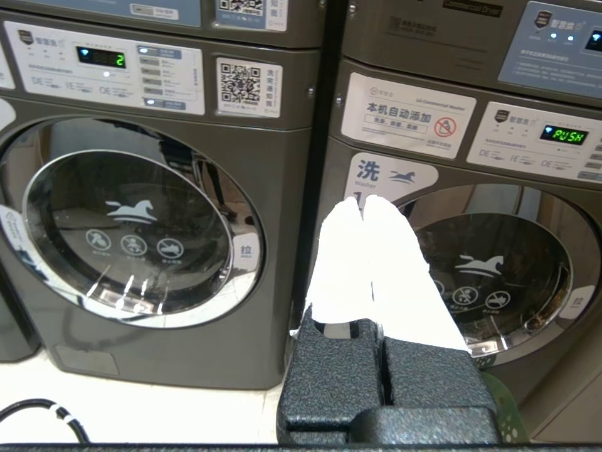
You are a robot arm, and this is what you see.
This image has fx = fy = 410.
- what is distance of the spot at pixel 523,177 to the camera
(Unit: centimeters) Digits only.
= 65.0
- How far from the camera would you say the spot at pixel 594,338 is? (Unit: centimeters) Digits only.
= 93.6
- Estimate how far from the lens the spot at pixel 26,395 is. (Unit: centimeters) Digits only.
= 117.3
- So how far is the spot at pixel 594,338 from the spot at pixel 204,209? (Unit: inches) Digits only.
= 37.5
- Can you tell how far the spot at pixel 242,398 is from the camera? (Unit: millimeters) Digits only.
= 1194
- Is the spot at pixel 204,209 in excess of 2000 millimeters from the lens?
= no
